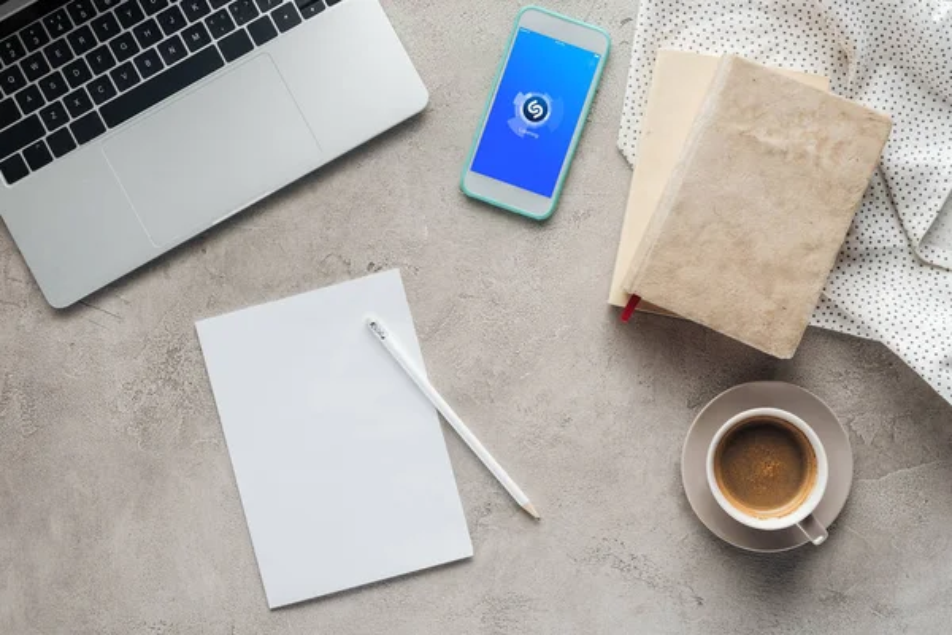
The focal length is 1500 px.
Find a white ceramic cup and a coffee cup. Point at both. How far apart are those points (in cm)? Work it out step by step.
White ceramic cup: at (800, 510), depth ≈ 101.8 cm
Coffee cup: at (770, 472), depth ≈ 104.3 cm
Offset across the image ≈ 2.8 cm
Depth offset = 104.3 - 101.8 = 2.5 cm
Distance = √(offset across the image² + depth offset²) = √(2.8² + 2.5²) = 3.8 cm
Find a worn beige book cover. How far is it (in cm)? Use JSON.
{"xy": [757, 205], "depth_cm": 100.8}
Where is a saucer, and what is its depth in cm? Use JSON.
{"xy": [763, 400], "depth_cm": 105.2}
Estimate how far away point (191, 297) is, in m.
1.07
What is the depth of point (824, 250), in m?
1.01
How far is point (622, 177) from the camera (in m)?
1.06
